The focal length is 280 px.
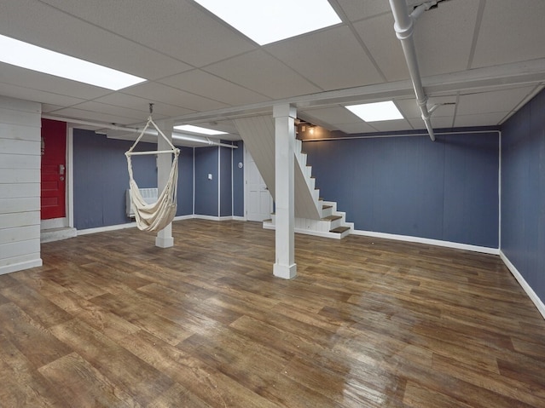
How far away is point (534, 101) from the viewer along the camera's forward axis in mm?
3127

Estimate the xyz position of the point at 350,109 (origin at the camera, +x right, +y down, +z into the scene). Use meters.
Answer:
(1.10, -1.35, 4.04)

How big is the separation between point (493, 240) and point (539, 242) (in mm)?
2375

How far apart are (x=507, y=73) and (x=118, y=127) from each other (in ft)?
19.0

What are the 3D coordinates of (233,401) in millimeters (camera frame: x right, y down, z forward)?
(-224, 1130, 1619)

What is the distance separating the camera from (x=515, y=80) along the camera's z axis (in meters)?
2.44

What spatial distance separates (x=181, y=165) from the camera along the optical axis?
28.0 feet

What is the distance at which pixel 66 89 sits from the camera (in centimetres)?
321

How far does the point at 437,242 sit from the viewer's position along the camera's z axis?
5.53 metres

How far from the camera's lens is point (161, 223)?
3951 mm

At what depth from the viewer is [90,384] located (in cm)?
174

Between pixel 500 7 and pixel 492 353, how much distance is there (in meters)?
2.31

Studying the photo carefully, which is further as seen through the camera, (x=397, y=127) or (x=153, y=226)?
(x=397, y=127)

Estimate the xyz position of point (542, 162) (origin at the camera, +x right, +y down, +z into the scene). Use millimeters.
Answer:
(2683, -415, 2816)

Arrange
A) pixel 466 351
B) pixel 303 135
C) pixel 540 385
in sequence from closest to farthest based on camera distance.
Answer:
pixel 540 385, pixel 466 351, pixel 303 135

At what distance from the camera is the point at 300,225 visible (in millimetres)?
6603

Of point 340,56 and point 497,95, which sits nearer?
point 340,56

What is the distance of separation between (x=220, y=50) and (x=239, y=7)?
0.58 meters

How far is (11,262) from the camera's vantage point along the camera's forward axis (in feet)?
12.4

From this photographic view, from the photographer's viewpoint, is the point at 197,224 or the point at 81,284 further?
the point at 197,224

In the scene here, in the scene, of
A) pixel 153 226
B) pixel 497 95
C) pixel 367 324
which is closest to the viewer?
pixel 367 324

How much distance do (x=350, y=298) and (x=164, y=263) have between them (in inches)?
107

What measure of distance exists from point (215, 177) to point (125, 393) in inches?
277
